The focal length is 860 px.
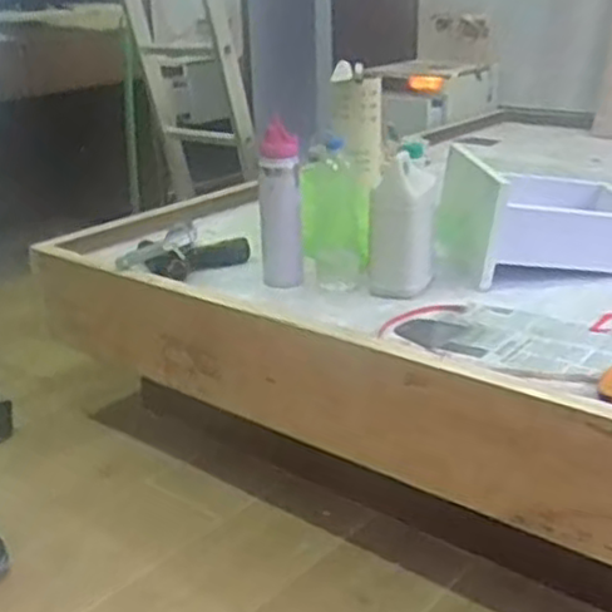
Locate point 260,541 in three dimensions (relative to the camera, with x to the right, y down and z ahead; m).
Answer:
(-0.079, 0.406, 1.474)

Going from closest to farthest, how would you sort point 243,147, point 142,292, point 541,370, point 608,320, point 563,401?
point 563,401 → point 541,370 → point 608,320 → point 142,292 → point 243,147

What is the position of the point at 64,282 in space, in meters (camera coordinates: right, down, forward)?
(-0.493, -0.047, 1.735)

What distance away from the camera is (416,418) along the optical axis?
1.20 meters

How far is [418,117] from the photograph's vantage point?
283.7 centimetres

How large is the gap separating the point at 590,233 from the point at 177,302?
0.77m

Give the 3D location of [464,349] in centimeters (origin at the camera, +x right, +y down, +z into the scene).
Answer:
(24.1, 6.6, 130.9)

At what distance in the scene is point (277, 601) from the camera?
132.9 centimetres

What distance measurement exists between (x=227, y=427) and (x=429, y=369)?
65.3 centimetres

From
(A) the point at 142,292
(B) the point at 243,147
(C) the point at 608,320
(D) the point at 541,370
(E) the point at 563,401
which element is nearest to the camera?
(E) the point at 563,401

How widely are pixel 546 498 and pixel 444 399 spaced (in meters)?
0.18

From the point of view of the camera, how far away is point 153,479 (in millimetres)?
1656

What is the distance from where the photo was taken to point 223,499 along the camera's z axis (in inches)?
62.87

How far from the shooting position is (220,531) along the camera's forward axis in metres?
1.49

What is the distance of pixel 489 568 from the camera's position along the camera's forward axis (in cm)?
141.6

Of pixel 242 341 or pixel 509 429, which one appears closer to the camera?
pixel 509 429

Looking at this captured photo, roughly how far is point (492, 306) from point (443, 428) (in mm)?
369

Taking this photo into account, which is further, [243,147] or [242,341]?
[243,147]

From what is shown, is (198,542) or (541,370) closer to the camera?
(541,370)

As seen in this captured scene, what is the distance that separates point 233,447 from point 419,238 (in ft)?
1.83

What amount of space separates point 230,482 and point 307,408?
1.333ft

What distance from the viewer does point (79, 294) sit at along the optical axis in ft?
5.62

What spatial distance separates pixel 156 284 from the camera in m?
1.53
